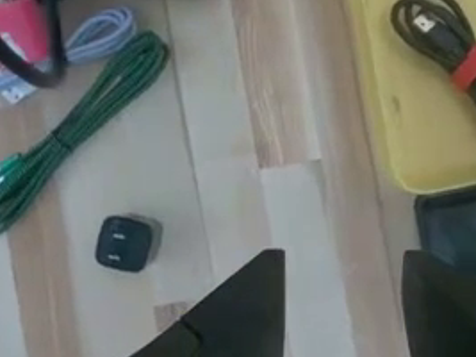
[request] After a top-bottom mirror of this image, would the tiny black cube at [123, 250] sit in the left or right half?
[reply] left
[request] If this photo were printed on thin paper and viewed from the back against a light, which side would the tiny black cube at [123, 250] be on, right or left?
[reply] right
